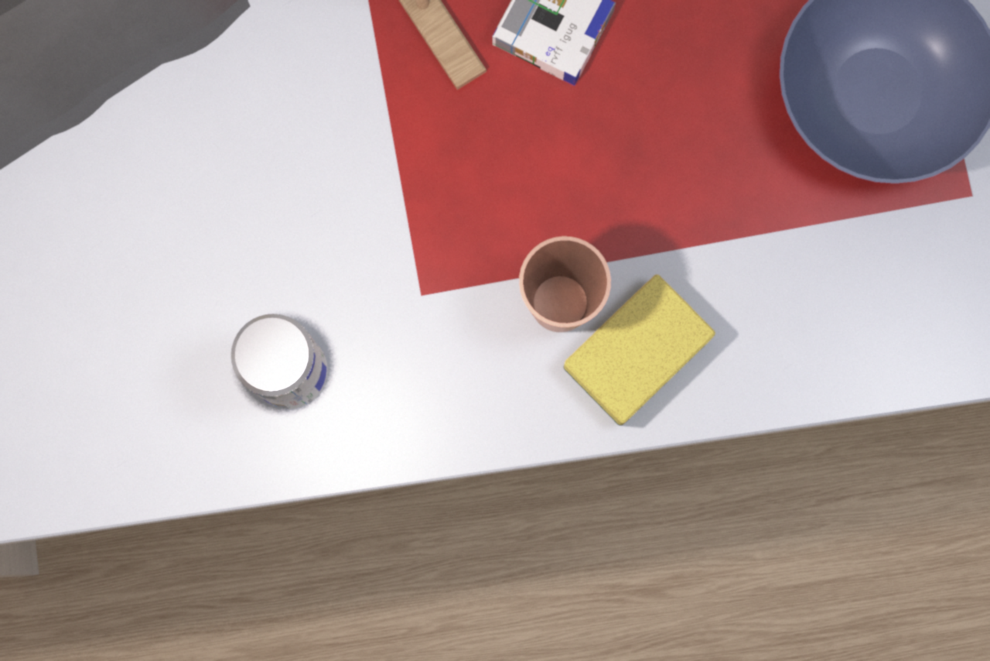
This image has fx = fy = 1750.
Operator: The box at pixel (554, 33) and the sponge at pixel (638, 350): distance? [metres] Use a full sentence.
Robot: The real-world distance between the box at pixel (554, 33) and the sponge at pixel (638, 350) is approximately 0.29 m.
Operator: Could you tell me how far apart the bowl at pixel (889, 84) and point (569, 258) really are? [metres] Use a full sentence.
Robot: The bowl at pixel (889, 84) and point (569, 258) are 0.33 m apart.
Operator: distance camera the box at pixel (554, 33)
[metres] Use a full sentence.
Robot: The camera's distance to the box at pixel (554, 33) comes out to 1.52 m.
Operator: How far apart are the cup at pixel (564, 283) and point (898, 85) in real space, point to point? [metres] Use a full sentence.
Robot: In the real scene, the cup at pixel (564, 283) and point (898, 85) are separated by 0.34 m, point to point.
Operator: What's the range from the camera to the sponge at pixel (638, 350)? [metres] Use a full sentence.
Robot: The range from the camera to the sponge at pixel (638, 350) is 1.47 m.
Operator: Depth reading at the bowl at pixel (889, 84)? [metres] Use a full sentence.
Robot: The camera is separated from the bowl at pixel (889, 84) by 1.53 m.
Operator: Give me the range from the camera to the cup at pixel (564, 283). [metres] Use a full sentence.
Robot: From the viewpoint of this photo, the cup at pixel (564, 283) is 1.51 m away.
Operator: Checking: how far is point (836, 289) from my camera right now? [metres] Use a full sentence.
Robot: The depth of point (836, 289) is 1.52 m.
